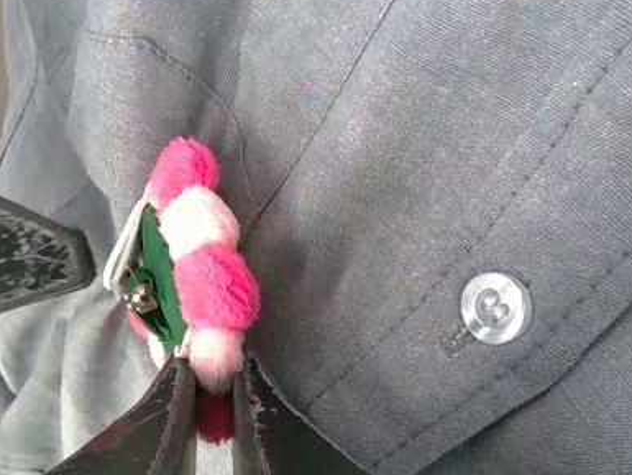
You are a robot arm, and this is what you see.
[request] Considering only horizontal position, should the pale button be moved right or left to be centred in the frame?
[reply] left
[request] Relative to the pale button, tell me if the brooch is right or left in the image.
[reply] left
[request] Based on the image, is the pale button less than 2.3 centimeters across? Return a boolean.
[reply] true
